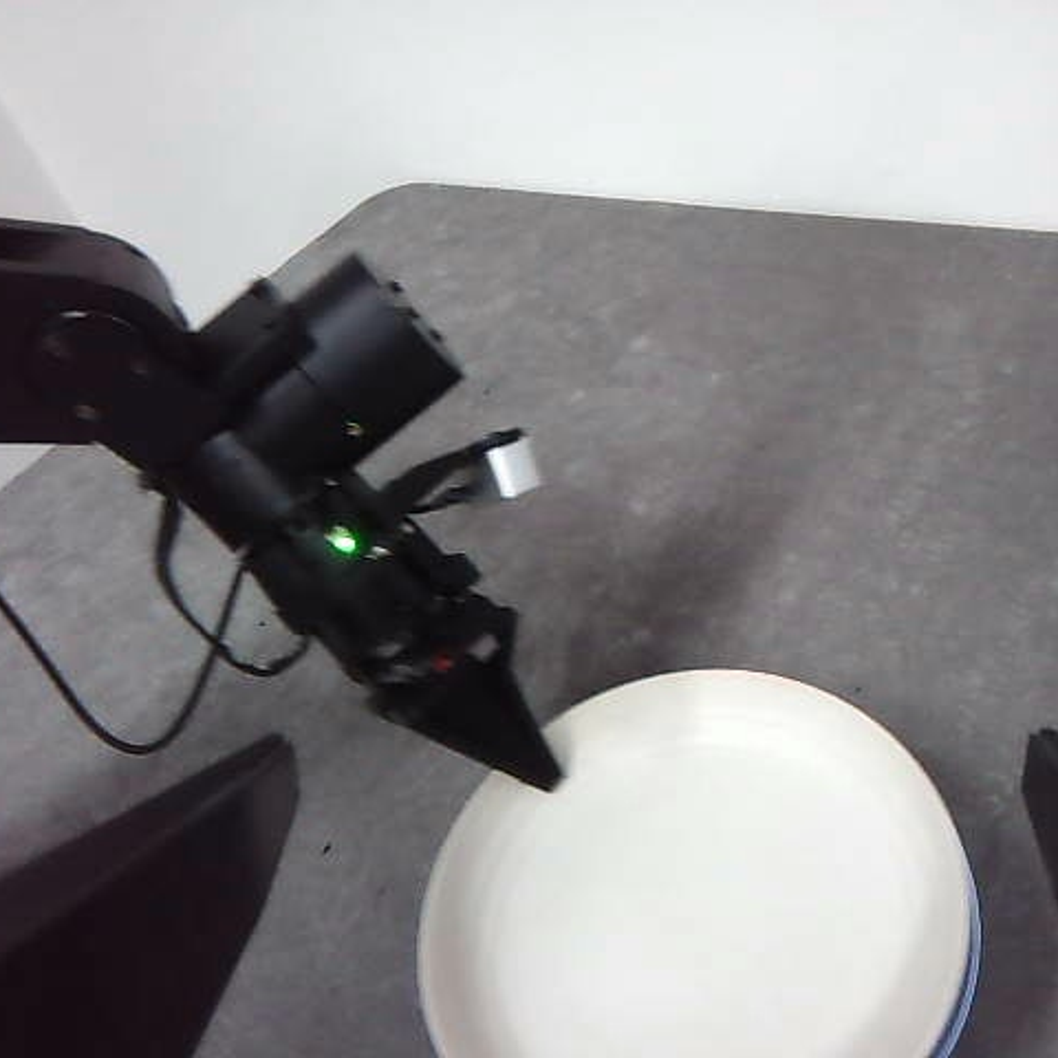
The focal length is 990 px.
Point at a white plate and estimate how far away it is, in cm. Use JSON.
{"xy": [697, 880], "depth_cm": 41.0}
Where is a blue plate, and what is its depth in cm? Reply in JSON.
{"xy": [973, 962], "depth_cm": 34.1}
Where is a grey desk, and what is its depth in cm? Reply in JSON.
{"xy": [929, 439], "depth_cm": 62.0}
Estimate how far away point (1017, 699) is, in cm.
48.3
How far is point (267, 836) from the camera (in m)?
0.114
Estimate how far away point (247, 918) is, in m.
0.111
